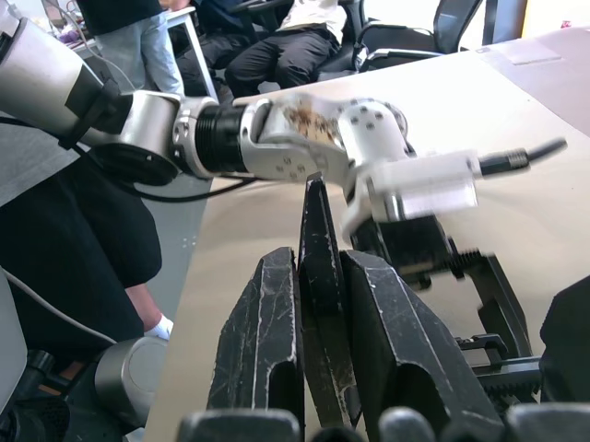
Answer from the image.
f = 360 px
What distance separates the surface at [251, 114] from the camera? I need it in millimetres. around 279mm
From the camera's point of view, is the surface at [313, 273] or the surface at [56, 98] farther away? the surface at [56, 98]
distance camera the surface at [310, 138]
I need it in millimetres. around 260mm
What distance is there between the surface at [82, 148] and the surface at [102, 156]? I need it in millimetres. around 31mm
